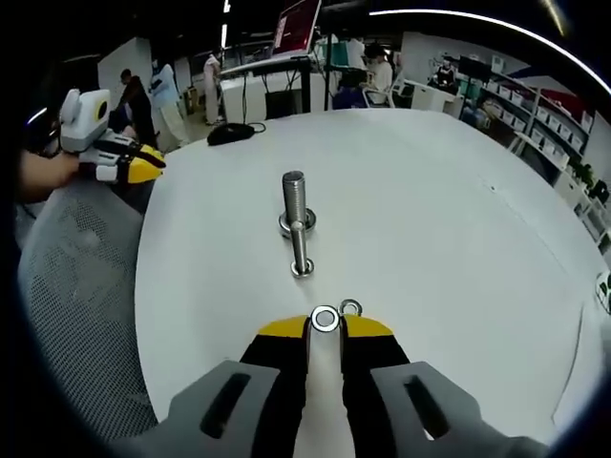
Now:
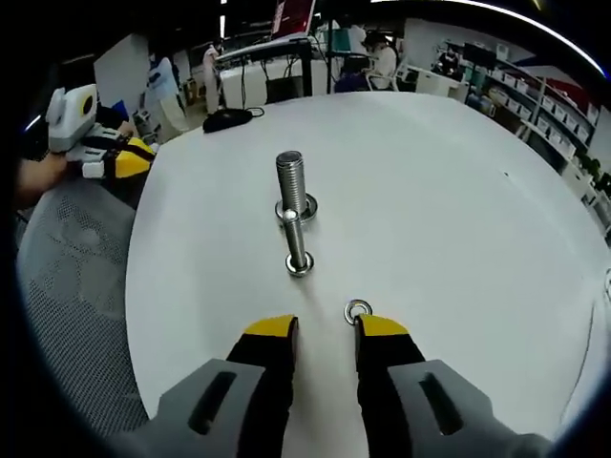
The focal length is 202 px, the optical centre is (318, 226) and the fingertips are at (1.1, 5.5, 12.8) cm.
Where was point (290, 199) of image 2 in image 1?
[293, 213]
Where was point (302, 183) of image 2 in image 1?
[303, 199]
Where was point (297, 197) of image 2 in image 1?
[299, 211]
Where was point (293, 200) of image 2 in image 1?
[295, 214]
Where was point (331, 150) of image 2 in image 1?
[329, 167]
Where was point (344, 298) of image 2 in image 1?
[339, 298]
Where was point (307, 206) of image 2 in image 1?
[307, 219]
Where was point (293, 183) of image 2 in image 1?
[296, 199]
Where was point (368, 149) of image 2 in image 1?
[363, 167]
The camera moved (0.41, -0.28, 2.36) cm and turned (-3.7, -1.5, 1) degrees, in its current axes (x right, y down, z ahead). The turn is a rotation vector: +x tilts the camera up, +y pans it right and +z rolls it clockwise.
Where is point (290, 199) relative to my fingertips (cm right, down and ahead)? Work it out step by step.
In image 1: (293, 213)
Lens distortion: small
With the camera's turn undone = (293, 213) rotated by (3.7, 1.5, -1) degrees = (298, 200)
Disparity in x = 298 − 290 = 8 px, too small to triangulate
Estimated depth ≈ 15.3 cm
Right of the camera = (x − centre x) × depth ÷ focal length = (290 − 318) × 15.3 ÷ 202 = -2.1 cm
Down from the camera = (y − centre y) × depth ÷ focal length = (199 − 226) × 15.3 ÷ 202 = -2.0 cm
From the fingertips = (right, down, depth) − fingertips = (-2.1, -2.0, 15.3) − (1.1, 5.5, 12.8) = (-3.2, -7.5, 2.5) cm
Would the fingertips close on that exact spot? no
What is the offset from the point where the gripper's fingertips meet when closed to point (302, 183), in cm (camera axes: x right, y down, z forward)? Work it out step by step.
In image 1: (303, 199)
Lens distortion: small
With the camera's turn undone = (303, 199) rotated by (3.7, 1.5, -1) degrees = (308, 186)
Disparity in x = 308 − 302 = 6 px, too small to triangulate
Estimated depth ≈ 14.4 cm
Right of the camera = (x − centre x) × depth ÷ focal length = (302 − 318) × 14.4 ÷ 202 = -1.1 cm
Down from the camera = (y − centre y) × depth ÷ focal length = (183 − 226) × 14.4 ÷ 202 = -3.1 cm
From the fingertips = (right, down, depth) − fingertips = (-1.1, -3.1, 14.4) − (1.1, 5.5, 12.8) = (-2.2, -8.6, 1.6) cm
Would the fingertips close on that exact spot? no
